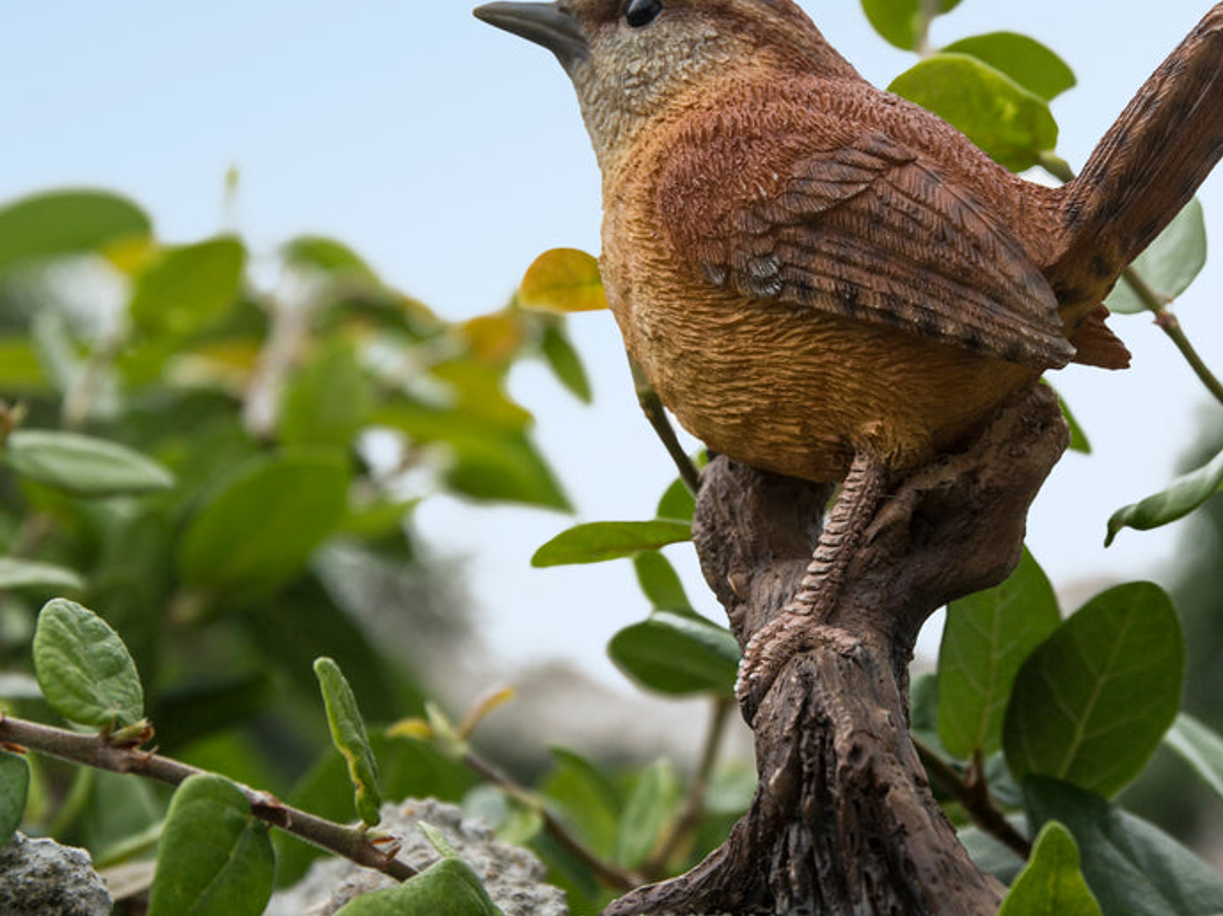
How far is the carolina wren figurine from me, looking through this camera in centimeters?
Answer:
roughly 36 centimetres
